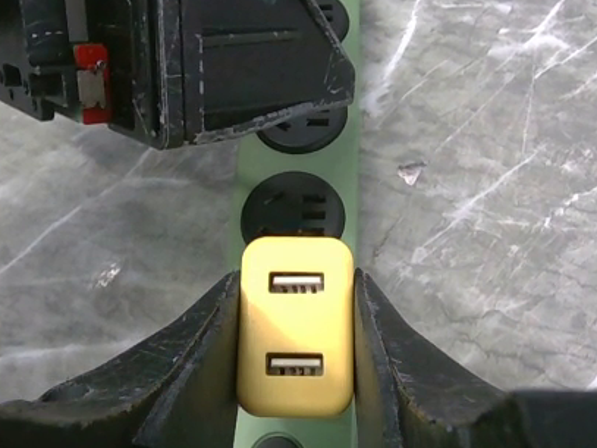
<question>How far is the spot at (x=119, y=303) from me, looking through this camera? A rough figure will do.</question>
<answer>229 millimeters</answer>
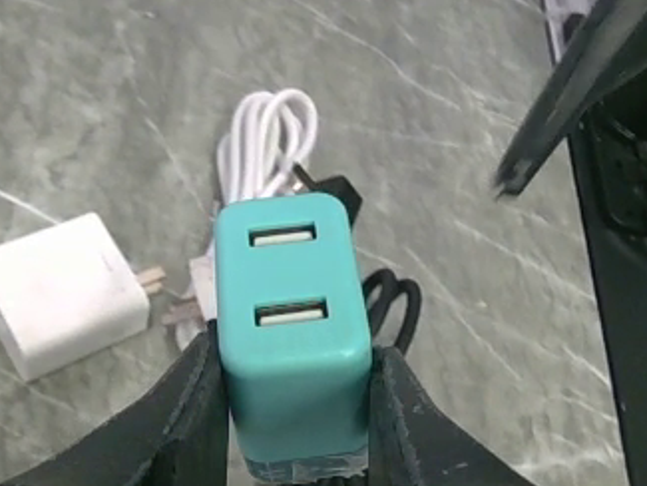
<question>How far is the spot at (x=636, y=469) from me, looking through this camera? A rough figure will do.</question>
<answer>385 millimeters</answer>
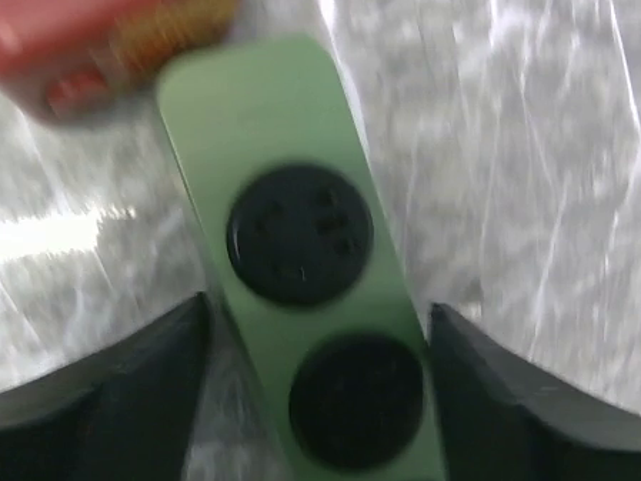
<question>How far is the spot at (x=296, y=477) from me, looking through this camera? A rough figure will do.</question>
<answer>139 millimeters</answer>
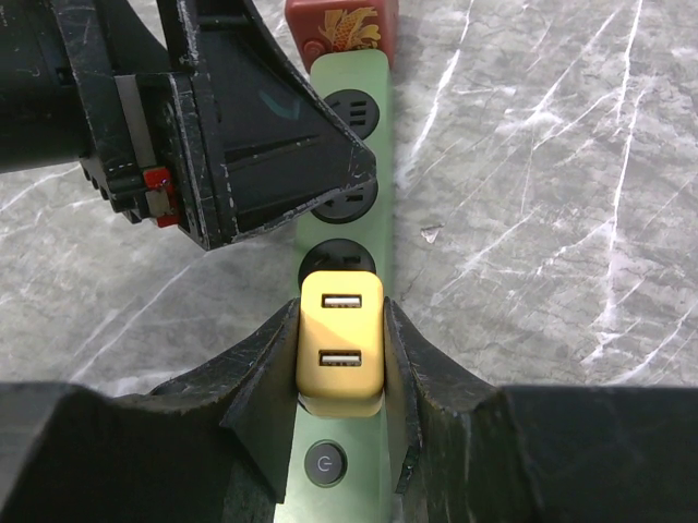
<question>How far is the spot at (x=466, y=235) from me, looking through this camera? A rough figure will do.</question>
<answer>227 millimeters</answer>
